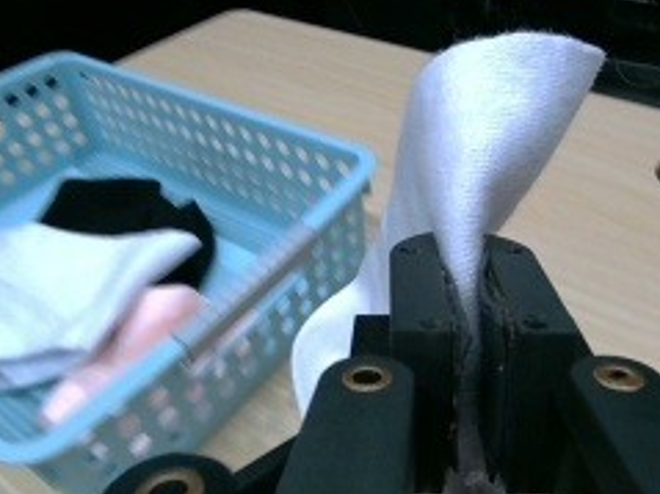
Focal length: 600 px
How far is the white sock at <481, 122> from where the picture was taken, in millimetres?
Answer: 99 mm.
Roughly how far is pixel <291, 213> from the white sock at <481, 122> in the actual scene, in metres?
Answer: 0.295 m.
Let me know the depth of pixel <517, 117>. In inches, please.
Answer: 3.8 in.
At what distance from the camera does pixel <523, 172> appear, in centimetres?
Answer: 10.5 cm.
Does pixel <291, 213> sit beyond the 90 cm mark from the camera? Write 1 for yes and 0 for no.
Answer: 0
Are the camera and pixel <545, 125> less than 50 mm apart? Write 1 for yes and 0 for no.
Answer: 0
